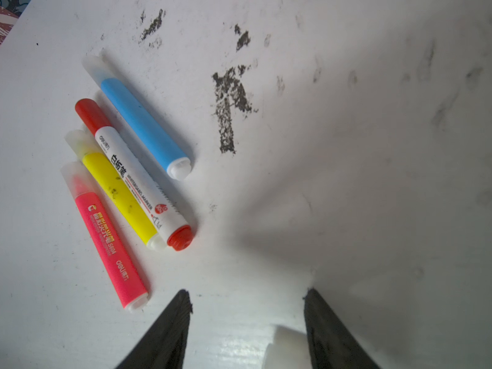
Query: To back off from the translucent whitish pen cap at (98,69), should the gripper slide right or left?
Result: right
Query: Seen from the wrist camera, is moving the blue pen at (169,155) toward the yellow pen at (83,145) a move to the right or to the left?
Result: left
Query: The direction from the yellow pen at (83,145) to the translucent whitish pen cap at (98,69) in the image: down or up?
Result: up
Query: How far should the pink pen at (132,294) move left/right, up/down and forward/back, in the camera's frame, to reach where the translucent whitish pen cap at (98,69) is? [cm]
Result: 3.8 cm to the left, 15.2 cm up, 2.1 cm forward
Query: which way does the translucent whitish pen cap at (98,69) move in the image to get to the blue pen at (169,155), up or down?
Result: down
